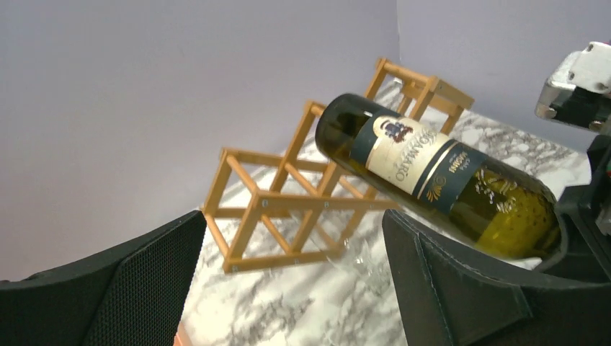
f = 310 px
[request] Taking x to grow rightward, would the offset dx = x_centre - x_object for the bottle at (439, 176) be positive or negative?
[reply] negative
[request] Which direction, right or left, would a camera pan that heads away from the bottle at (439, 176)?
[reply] left
